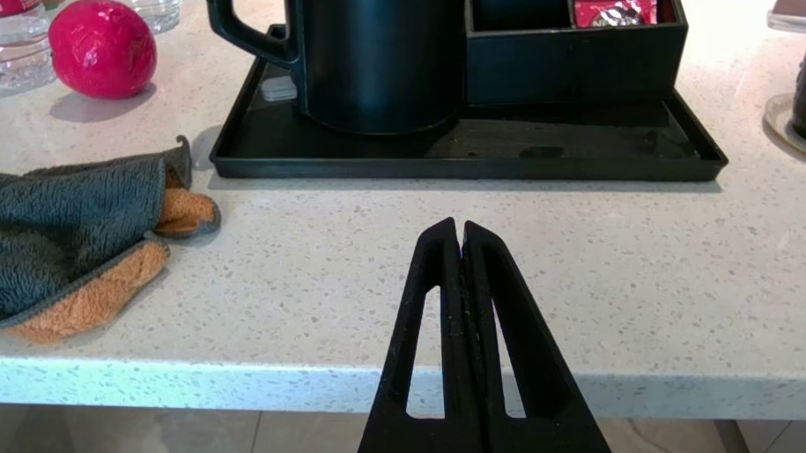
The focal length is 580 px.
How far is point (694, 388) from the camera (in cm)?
29.3
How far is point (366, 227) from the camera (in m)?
0.371
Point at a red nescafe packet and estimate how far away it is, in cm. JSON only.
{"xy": [631, 9], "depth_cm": 47.2}
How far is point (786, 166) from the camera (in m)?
0.425
